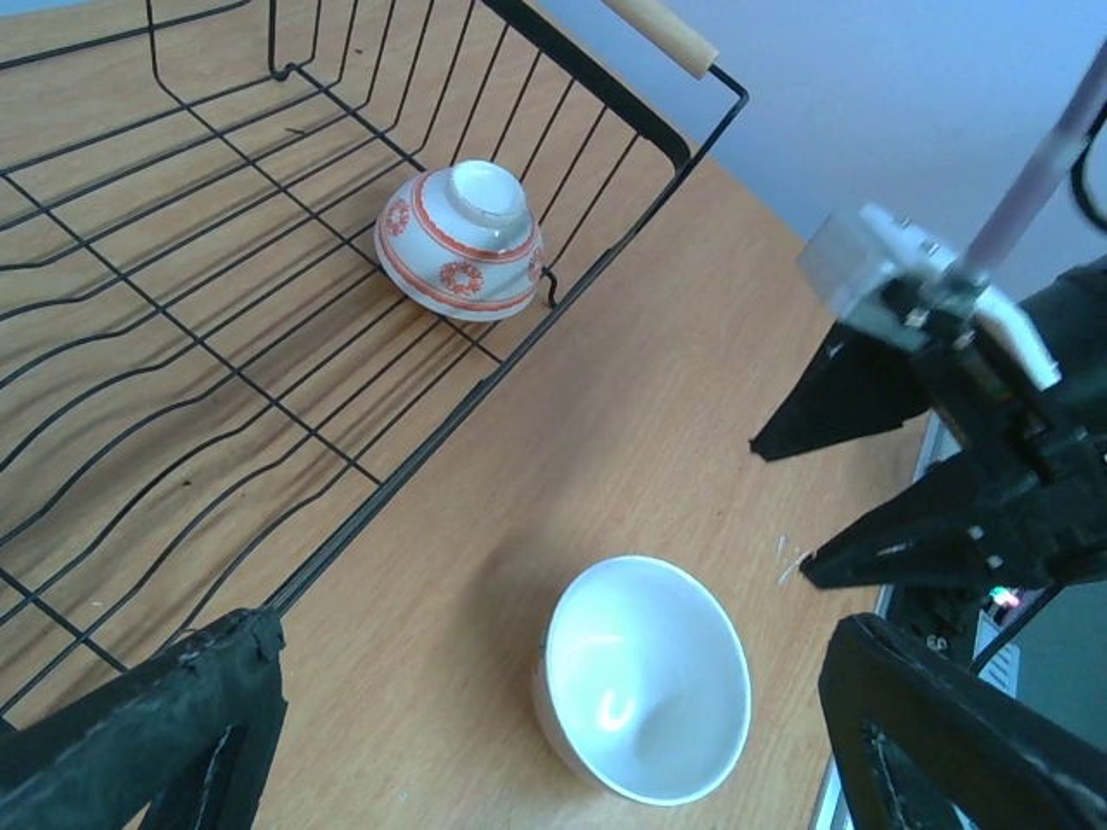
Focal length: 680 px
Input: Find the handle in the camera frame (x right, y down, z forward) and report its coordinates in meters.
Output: (0.078, -0.203, 0.372)
